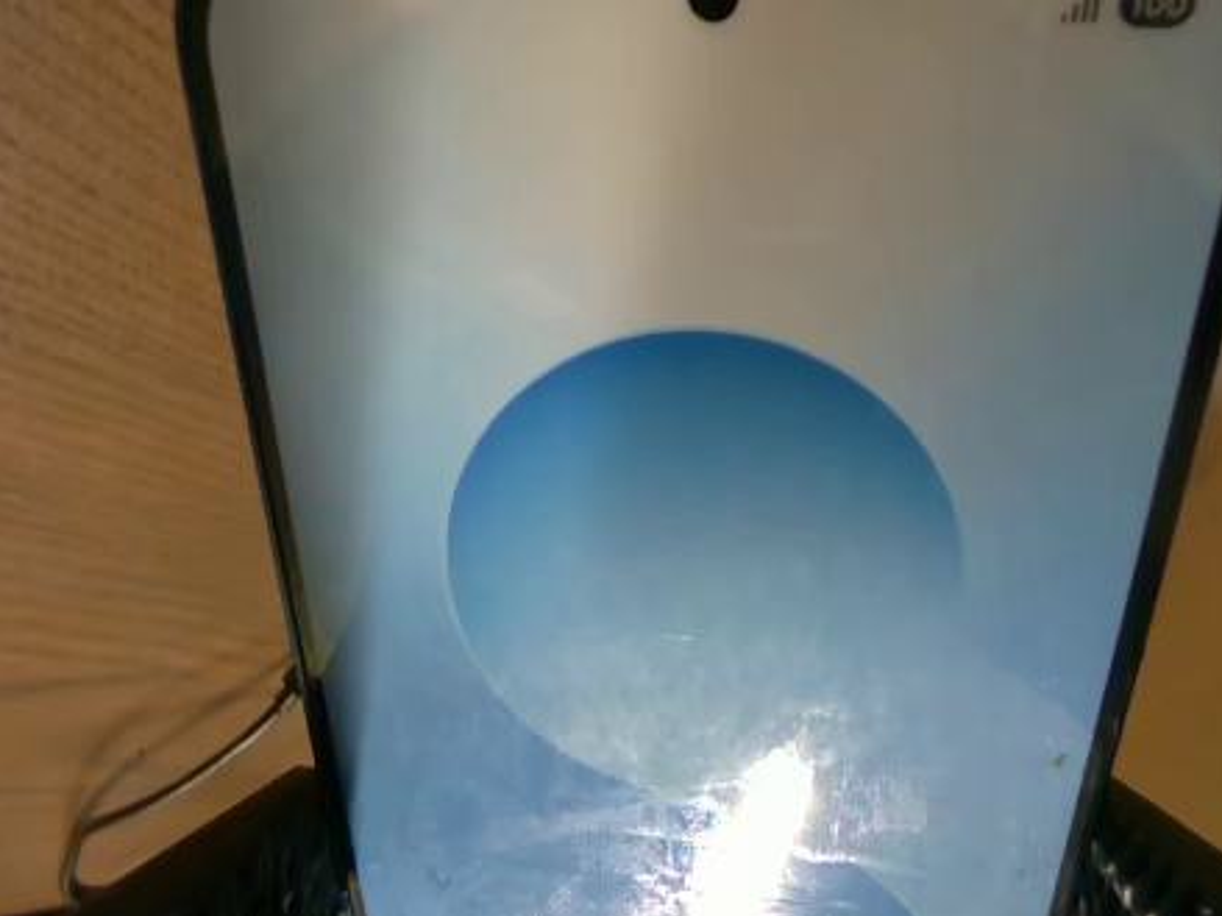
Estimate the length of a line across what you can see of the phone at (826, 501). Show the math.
Actual size ≈ 7.6 cm
Endpoints: (268, 501), (1178, 501)
Size in pixels = 1178 - 268 = 910 px
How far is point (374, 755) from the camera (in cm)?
8.7
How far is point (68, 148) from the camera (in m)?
0.129
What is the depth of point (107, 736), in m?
0.283
